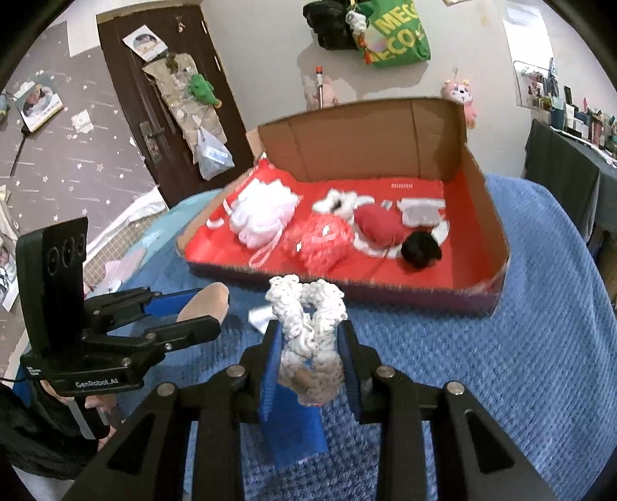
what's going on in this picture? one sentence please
two black grippers are working over a bed with a textured blue cover, one of them holding a white knitted loop in front of an open box of soft red, white and black items.
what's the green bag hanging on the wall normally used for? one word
carrying
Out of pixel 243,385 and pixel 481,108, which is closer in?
pixel 243,385
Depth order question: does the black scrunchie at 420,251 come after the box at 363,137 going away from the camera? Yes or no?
no
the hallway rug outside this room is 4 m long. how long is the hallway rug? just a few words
4 m long
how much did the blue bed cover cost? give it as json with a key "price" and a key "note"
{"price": null, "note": "can't tell the price from a photo"}
